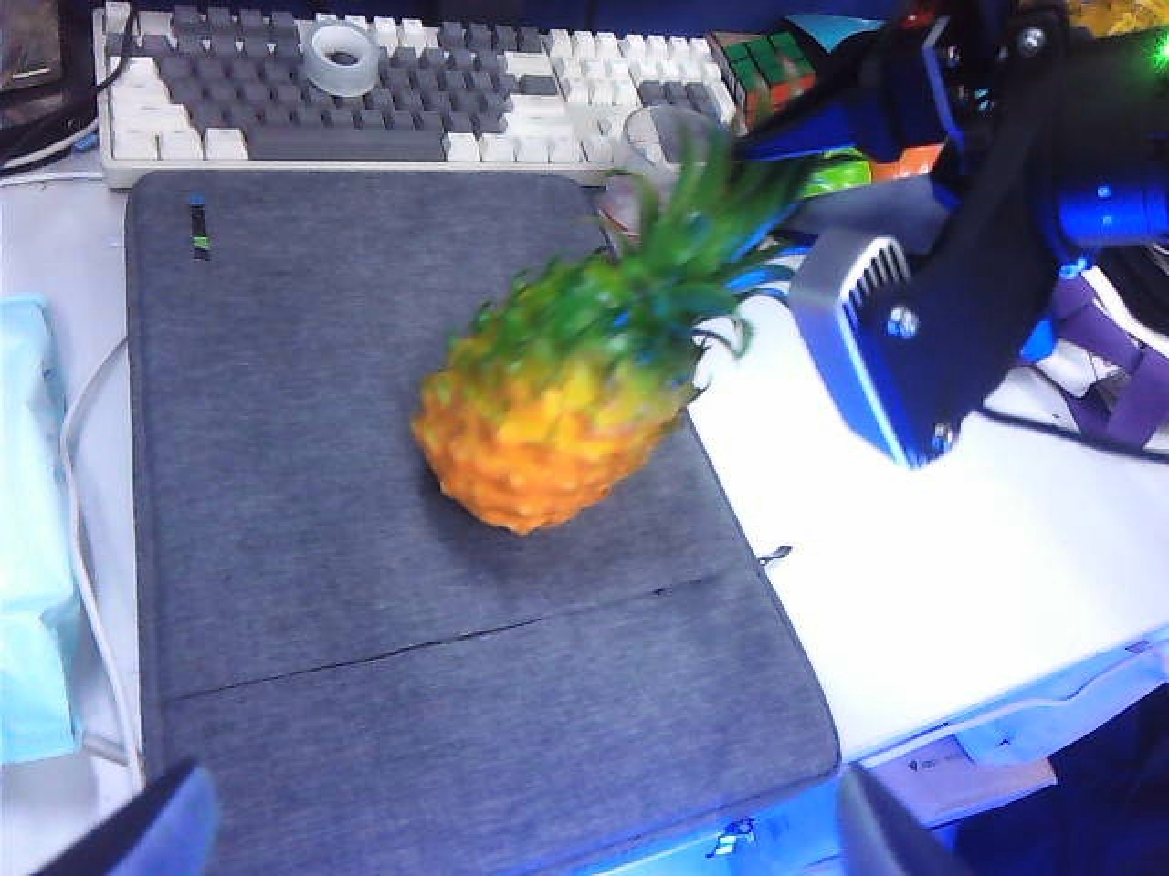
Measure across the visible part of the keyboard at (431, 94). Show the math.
True size ≈ 43.0 cm
Opposite edges: (99, 97), (727, 92)
Apparent size = √((727 - 99)² + (97 - 92)²) = 628 px
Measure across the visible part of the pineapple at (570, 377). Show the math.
True size ≈ 18.2 cm
Opposite edges: (461, 501), (758, 165)
Apparent size = √((758 - 461)² + (501 - 165)²) = 448 px
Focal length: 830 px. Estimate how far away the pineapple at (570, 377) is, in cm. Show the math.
Depth = focal length · true size / apparent size = 830 · 18.2 / 448 = 33.7 cm
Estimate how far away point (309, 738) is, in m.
0.32
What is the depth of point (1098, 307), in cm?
58.8
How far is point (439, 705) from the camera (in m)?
0.34
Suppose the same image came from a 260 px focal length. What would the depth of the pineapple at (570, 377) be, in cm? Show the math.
Depth = focal length · true size / apparent size = 260 · 18.2 / 448 = 10.6 cm
